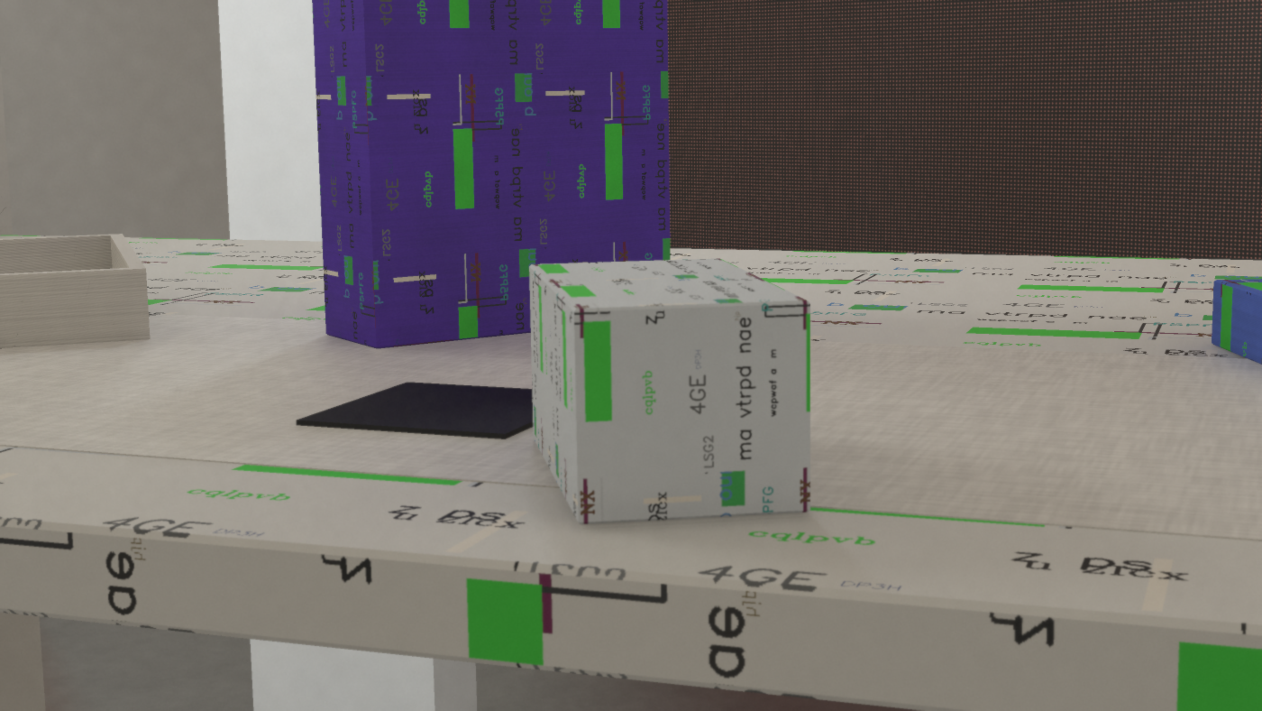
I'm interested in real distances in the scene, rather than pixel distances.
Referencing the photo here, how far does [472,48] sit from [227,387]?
0.704 feet

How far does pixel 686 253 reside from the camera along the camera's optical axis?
50.11 inches

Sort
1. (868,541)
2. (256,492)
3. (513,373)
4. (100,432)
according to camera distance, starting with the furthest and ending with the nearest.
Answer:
(513,373) → (100,432) → (256,492) → (868,541)

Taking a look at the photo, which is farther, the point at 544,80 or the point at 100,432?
the point at 544,80

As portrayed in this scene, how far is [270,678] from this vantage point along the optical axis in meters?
2.512

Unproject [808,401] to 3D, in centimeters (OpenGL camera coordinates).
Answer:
(5.1, -1.3, -51.7)

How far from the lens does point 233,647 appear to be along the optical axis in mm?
3101

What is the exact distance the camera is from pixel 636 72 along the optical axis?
35.76 inches

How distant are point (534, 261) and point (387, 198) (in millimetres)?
87

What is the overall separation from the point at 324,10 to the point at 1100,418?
16.66 inches

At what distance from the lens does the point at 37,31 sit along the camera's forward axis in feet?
11.398

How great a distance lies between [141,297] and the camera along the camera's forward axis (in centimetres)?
88.6

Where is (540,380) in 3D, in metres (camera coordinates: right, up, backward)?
(-0.030, -0.008, -0.600)

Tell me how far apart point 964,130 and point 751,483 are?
3.977 metres

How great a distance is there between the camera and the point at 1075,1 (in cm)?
415.7

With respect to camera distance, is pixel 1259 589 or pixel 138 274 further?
pixel 138 274

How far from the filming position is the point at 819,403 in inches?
27.27
